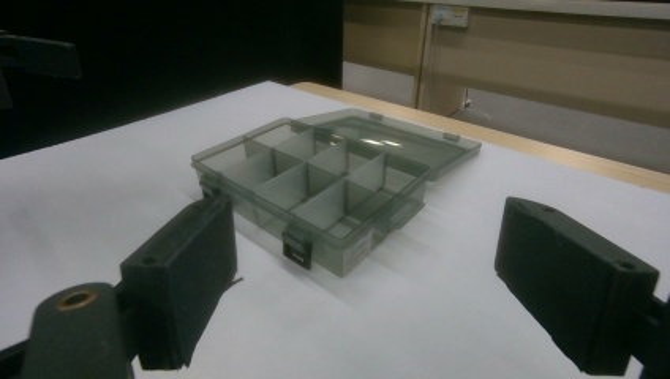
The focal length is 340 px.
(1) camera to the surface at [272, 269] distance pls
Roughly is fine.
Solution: 27 cm
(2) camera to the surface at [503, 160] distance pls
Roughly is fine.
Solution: 41 cm
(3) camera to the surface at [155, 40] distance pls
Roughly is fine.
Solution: 71 cm
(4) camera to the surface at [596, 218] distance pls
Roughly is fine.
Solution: 32 cm
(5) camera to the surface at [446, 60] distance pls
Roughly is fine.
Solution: 157 cm
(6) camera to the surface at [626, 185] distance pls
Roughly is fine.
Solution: 37 cm
